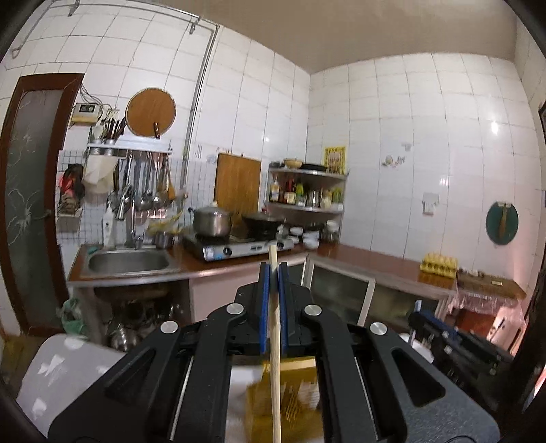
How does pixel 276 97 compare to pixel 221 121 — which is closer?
pixel 221 121

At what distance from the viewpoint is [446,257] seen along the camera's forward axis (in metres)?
1.181

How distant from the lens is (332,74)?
1.972 metres

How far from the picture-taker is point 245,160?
173.9cm

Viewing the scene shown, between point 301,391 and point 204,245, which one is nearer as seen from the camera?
point 301,391

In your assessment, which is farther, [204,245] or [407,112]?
[407,112]

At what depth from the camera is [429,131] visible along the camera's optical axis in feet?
4.275

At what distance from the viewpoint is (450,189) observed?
122.1 centimetres

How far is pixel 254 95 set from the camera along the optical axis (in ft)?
5.625

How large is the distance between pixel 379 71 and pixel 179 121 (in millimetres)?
1943

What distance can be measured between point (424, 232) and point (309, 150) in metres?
1.476

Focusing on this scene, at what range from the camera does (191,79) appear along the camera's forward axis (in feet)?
4.219

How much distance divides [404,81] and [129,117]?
2.293 m

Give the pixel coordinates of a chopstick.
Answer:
[275, 358]

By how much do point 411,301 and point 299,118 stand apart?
6.748ft

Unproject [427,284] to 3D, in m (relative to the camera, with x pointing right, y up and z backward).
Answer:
(0.894, -0.391, -0.936)

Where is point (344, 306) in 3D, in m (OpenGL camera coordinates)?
(0.508, -0.641, -1.347)

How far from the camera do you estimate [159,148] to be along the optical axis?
118.7cm
